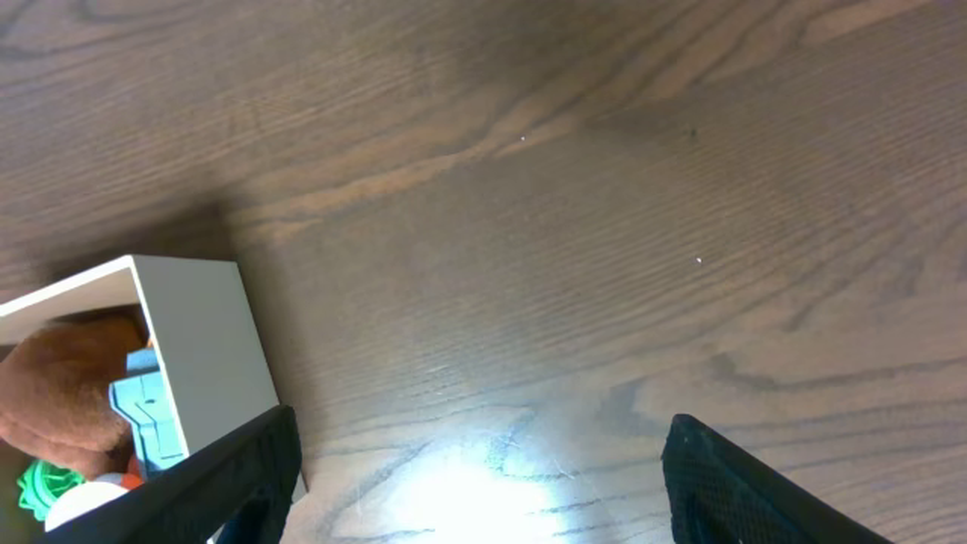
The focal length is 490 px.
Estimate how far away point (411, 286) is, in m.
0.36
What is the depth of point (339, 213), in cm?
37.2
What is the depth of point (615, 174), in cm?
34.6
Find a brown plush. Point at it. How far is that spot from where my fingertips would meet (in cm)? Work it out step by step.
Where the fingertips would meet: at (477, 450), depth ≈ 9.5 cm
Brown plush: at (62, 425), depth ≈ 30.5 cm
Ahead = object depth - fingertip depth = 30.5 - 9.5 = 21.0 cm
Right of the fingertips ≈ -26.2 cm
Down from the fingertips ≈ 6.3 cm
Total distance = sqrt(ahead^2 + right^2 + down^2) = sqrt(21.0^2 + (-26.2)^2 + 6.3^2) = 34.2 cm
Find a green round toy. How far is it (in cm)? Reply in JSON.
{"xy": [46, 482], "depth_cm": 33.5}
